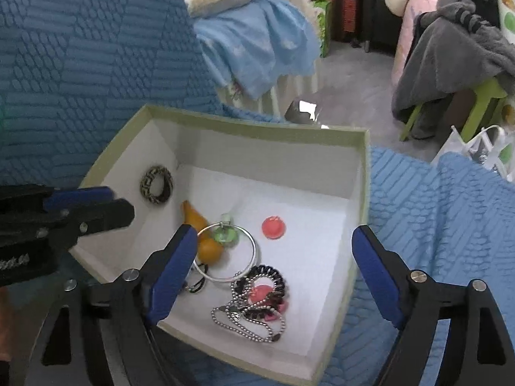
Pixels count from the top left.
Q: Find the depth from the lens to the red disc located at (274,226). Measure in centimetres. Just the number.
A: 24.2
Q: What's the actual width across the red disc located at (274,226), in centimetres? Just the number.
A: 2.6
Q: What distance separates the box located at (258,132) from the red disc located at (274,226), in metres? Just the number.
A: 0.103
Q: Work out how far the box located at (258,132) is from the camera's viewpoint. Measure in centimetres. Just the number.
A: 20.0
